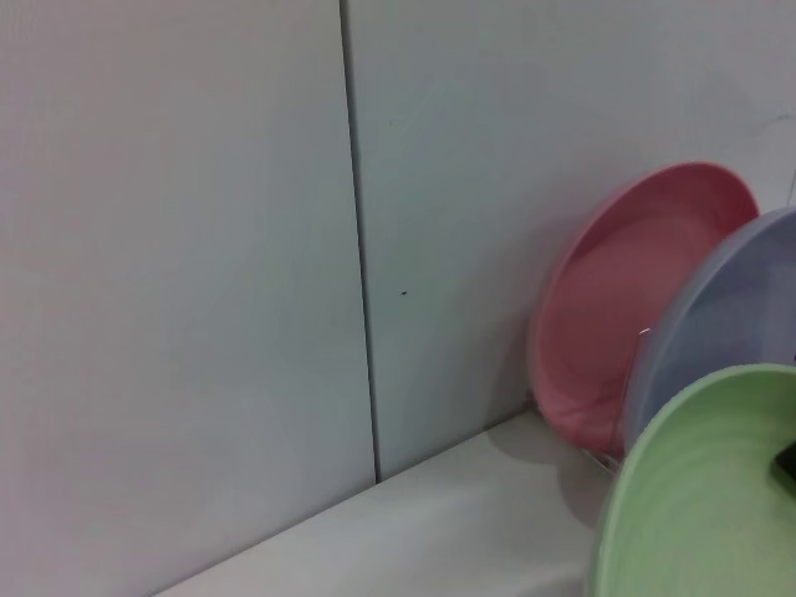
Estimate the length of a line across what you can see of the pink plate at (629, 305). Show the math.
Actual span ≈ 18.0 cm
Edges: (552, 425), (701, 163)
Apparent span = √((701 − 552)² + (425 − 163)²) = 301 px
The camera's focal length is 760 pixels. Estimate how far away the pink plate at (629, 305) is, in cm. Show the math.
Depth = focal length × actual span ÷ apparent span = 760 × 18.0 ÷ 301 = 45.4 cm
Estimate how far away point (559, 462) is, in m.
0.506
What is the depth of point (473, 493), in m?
0.487
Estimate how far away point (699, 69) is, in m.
0.505
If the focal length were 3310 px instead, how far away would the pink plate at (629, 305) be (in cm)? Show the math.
Depth = focal length × actual span ÷ apparent span = 3310 × 18.0 ÷ 301 = 197.9 cm
